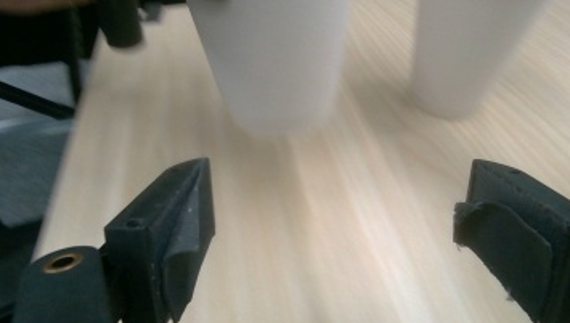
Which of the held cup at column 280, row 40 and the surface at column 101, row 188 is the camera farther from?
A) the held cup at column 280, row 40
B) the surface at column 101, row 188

B

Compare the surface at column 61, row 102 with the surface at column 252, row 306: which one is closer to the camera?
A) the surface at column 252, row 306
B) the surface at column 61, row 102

A

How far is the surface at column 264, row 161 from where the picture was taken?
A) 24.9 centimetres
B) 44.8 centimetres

A

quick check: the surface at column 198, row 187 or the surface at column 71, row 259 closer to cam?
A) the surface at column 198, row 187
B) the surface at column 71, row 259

B

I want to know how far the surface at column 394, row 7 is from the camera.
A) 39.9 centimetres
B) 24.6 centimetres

A

